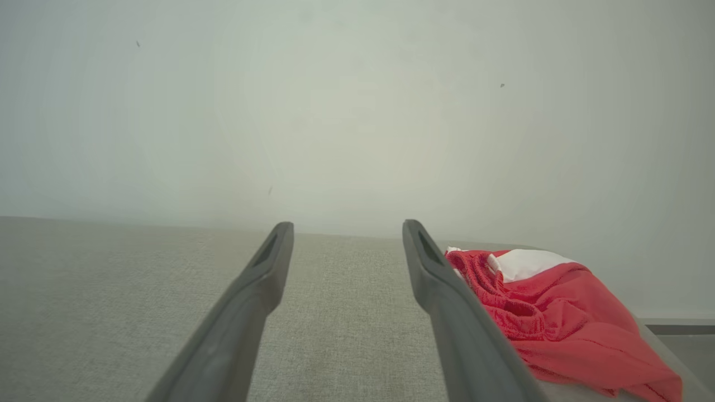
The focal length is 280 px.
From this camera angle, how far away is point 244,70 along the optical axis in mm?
429

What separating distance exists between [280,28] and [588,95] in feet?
1.619

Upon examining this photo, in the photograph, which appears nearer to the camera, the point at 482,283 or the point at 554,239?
the point at 482,283

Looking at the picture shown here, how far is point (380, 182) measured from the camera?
50.1 centimetres

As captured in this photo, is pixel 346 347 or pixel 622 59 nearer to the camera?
pixel 346 347

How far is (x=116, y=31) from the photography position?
408mm

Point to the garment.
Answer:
(558, 312)

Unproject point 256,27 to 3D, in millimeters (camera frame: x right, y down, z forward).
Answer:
(-153, -294, 402)

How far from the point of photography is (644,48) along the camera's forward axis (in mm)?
386

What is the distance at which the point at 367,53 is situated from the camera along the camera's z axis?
0.413 meters

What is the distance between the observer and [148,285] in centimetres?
27.5

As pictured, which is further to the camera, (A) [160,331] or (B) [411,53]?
(B) [411,53]

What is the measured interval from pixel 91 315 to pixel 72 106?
0.460 metres

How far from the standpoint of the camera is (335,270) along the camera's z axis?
0.316 meters

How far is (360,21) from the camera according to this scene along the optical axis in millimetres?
395

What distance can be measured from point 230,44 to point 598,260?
0.794 meters

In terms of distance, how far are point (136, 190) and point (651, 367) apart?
760mm

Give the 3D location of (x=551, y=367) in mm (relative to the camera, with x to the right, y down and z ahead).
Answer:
(144, 109, 198)
